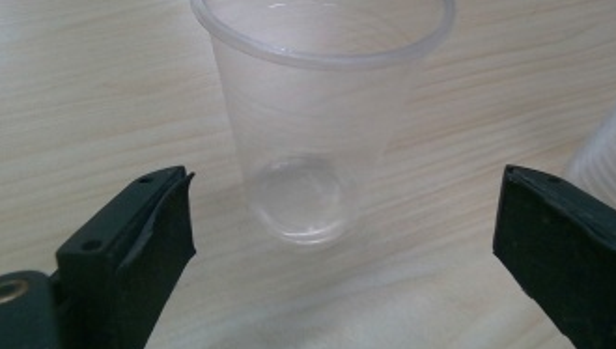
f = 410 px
[INFO] distance the surface at [499, 114] to the surface at [469, 303]: 12 centimetres
[INFO] the surface at [499, 114] camera distance: 22 centimetres
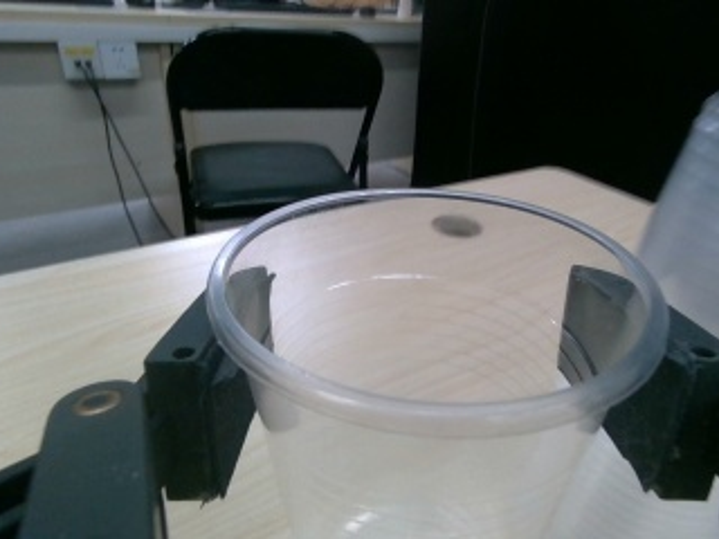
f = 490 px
[INFO] distance the surface at [711, 169] to the single cup at [421, 371]: 10 centimetres
[INFO] the single cup at [421, 371] camera distance: 16 centimetres
